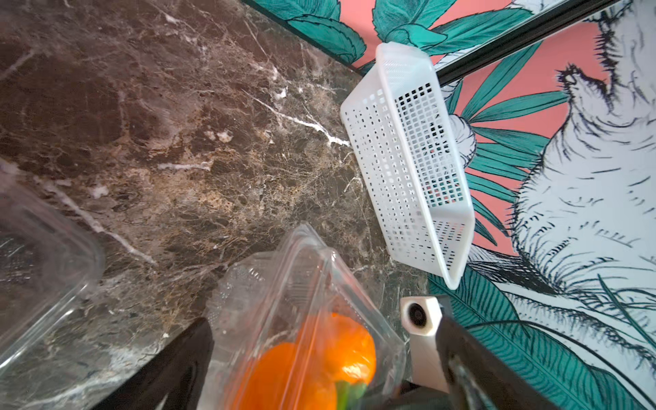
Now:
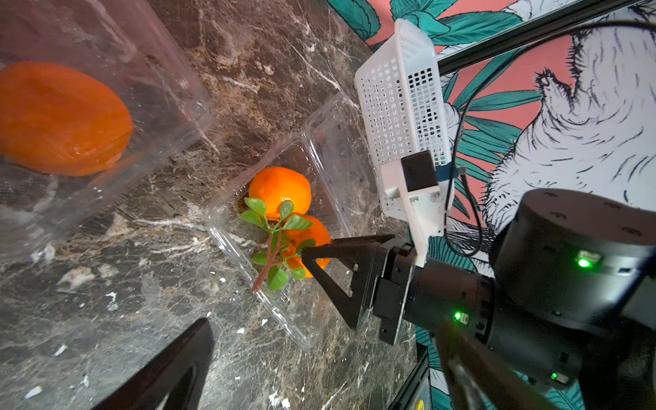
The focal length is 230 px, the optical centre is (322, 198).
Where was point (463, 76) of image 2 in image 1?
[470, 83]
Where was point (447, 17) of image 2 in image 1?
[442, 25]
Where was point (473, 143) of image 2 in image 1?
[490, 158]
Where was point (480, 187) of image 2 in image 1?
[506, 208]
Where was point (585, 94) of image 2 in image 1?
[626, 89]
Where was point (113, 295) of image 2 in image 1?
out of view
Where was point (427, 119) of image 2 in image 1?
[432, 134]
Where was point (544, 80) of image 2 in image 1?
[570, 78]
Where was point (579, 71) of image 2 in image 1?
[614, 62]
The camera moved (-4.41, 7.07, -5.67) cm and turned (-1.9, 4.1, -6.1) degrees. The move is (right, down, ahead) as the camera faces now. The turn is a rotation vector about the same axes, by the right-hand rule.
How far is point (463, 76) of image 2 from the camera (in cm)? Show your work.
Match in image 1: (470, 83)
Lens distortion: small, but non-square pixels can throw off triangulation
Estimated depth ≈ 61.4 cm
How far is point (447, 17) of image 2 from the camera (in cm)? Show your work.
Match in image 1: (442, 25)
Lens distortion: small, but non-square pixels can throw off triangulation
Estimated depth ≈ 49.5 cm
